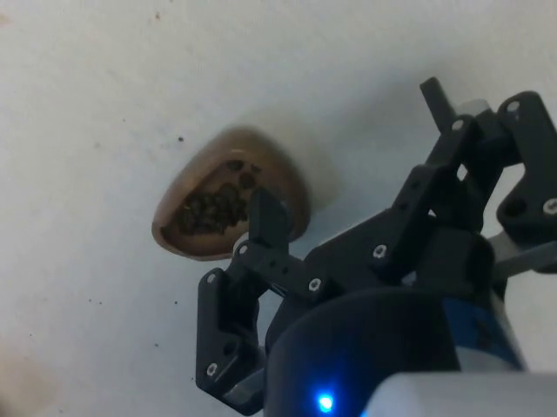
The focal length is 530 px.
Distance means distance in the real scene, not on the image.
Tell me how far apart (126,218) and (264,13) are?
0.151 metres

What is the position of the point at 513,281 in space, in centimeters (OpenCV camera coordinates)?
(15.9, 4.4, 36.4)

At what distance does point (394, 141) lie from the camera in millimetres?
296

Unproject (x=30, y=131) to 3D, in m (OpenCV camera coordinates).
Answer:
(-0.137, -0.047, 0.293)

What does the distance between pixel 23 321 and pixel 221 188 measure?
0.194 m

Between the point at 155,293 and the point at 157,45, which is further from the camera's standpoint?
the point at 155,293

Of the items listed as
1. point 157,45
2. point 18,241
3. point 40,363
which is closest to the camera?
point 157,45

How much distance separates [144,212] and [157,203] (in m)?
0.011

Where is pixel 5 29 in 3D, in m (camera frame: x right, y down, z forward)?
(-0.133, -0.092, 0.259)

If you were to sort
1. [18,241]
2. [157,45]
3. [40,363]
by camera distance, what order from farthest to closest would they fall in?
1. [40,363]
2. [18,241]
3. [157,45]

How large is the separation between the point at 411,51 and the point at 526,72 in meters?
0.061

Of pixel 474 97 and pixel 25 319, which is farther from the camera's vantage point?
pixel 25 319

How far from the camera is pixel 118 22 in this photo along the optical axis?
25.7 centimetres

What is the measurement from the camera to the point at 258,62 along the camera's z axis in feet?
0.881

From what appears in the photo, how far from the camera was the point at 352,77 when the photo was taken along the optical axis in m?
0.274

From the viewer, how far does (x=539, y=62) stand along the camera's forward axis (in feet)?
0.882

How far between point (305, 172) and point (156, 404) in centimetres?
26.2

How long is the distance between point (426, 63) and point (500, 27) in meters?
0.038

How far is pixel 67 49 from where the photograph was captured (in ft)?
0.870

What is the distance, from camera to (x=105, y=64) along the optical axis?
27.0cm

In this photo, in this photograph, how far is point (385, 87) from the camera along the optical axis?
0.909 feet

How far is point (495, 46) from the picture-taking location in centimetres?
26.4

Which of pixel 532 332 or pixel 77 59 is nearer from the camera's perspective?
pixel 77 59
